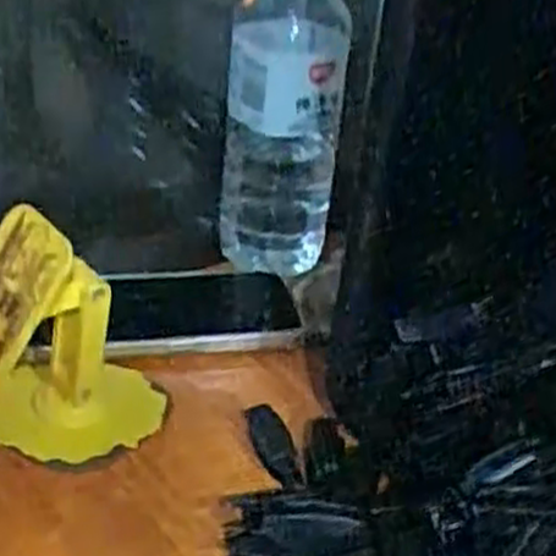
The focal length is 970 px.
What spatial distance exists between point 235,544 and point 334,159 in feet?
0.965

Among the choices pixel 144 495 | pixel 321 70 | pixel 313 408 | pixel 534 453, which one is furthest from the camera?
pixel 321 70

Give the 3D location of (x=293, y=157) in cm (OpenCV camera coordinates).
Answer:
(1.0, -7.5, 62.3)

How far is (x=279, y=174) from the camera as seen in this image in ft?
2.062

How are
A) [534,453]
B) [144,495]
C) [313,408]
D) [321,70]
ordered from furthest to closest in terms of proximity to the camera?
[321,70] → [313,408] → [144,495] → [534,453]

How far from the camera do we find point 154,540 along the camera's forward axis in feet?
1.411

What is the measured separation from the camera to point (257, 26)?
61.7cm

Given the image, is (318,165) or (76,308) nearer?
(76,308)

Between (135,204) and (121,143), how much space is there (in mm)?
57

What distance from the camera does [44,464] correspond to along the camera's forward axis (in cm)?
47.2

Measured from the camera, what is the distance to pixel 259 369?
55.9 cm

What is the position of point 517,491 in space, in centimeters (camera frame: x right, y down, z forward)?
(9.8, 8.7, 39.1)

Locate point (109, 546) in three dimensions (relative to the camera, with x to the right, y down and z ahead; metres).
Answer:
(-0.077, 0.122, 0.427)

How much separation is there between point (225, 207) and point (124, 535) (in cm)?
28.7

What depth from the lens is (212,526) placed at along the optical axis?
1.450 ft

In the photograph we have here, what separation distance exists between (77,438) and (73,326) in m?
0.056

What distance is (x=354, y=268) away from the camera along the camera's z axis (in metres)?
0.587

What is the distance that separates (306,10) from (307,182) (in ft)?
0.339

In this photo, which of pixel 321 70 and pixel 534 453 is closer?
pixel 534 453

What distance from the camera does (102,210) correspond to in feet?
2.630

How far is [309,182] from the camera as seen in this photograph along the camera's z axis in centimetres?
63.7

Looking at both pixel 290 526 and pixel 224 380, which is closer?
pixel 290 526
